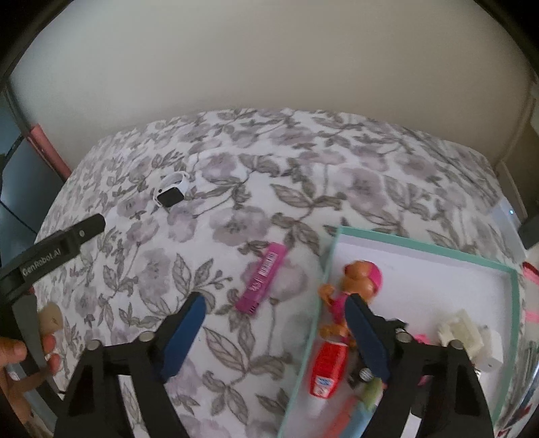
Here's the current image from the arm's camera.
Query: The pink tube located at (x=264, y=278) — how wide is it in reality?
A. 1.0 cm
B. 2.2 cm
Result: B
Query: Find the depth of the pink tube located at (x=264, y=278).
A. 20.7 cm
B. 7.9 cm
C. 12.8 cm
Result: A
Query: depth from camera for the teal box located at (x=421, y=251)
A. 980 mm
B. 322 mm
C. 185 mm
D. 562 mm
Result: C
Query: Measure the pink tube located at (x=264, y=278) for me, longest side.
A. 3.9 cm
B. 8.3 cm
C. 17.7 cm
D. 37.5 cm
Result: B
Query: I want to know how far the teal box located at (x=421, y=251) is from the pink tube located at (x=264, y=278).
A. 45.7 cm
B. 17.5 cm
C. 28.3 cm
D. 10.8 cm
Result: B
